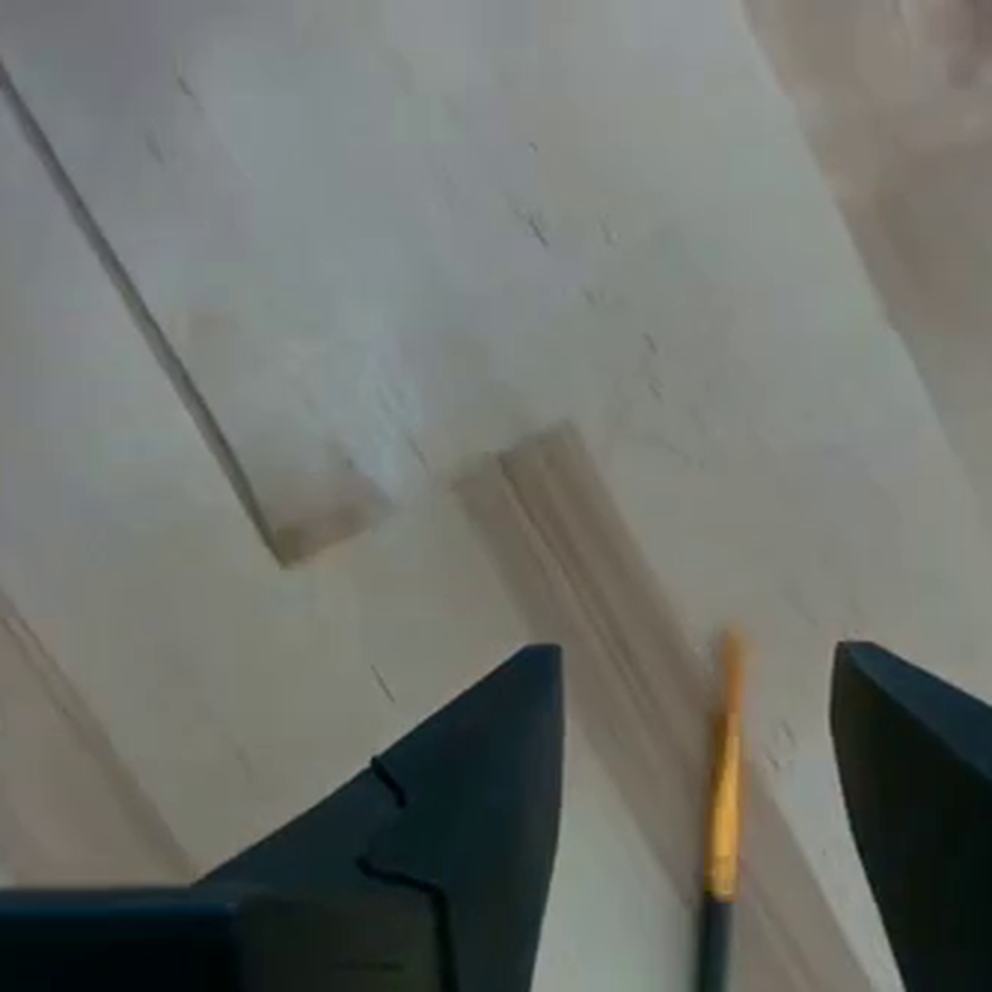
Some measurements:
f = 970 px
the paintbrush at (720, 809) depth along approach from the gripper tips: 0.7 inches
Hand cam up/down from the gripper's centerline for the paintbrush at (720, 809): down
